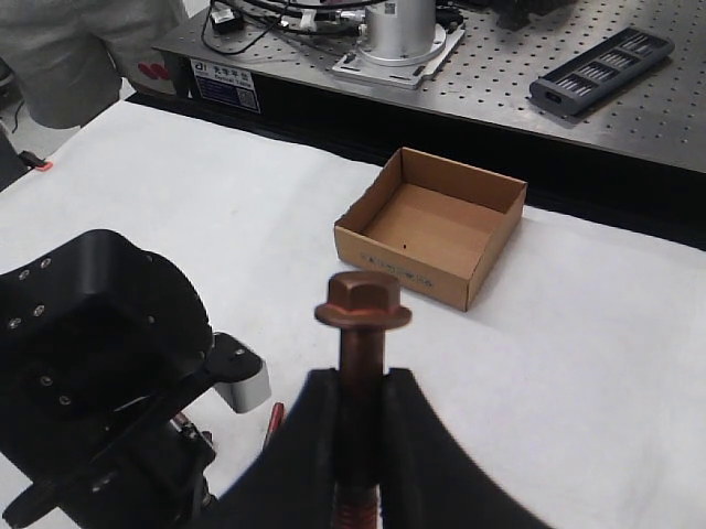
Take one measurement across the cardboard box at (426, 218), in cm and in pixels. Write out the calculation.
Physical span ≈ 15.4 cm
Edge pixels: (365, 192), (501, 250)
Span in pixels = √((501 − 365)² + (250 − 192)²) = 148 px
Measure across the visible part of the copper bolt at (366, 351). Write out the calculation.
Physical span ≈ 4.1 cm
Edge pixels: (359, 272), (378, 479)
Span in pixels = √((378 − 359)² + (479 − 272)²) = 208 px
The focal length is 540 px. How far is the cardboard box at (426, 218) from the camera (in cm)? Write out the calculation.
Distance from the camera = focal length × physical span ÷ span in pixels = 540 × 15.4 ÷ 148 = 56.2 cm
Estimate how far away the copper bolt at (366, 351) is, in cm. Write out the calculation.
Distance from the camera = focal length × physical span ÷ span in pixels = 540 × 4.1 ÷ 208 = 10.6 cm
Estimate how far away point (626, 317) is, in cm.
50.2
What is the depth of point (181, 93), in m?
0.888
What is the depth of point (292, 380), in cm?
49.3
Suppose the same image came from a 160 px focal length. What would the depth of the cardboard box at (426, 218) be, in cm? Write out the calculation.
Distance from the camera = focal length × physical span ÷ span in pixels = 160 × 15.4 ÷ 148 = 16.6 cm
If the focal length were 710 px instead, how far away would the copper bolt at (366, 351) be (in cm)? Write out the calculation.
Distance from the camera = focal length × physical span ÷ span in pixels = 710 × 4.1 ÷ 208 = 14.0 cm
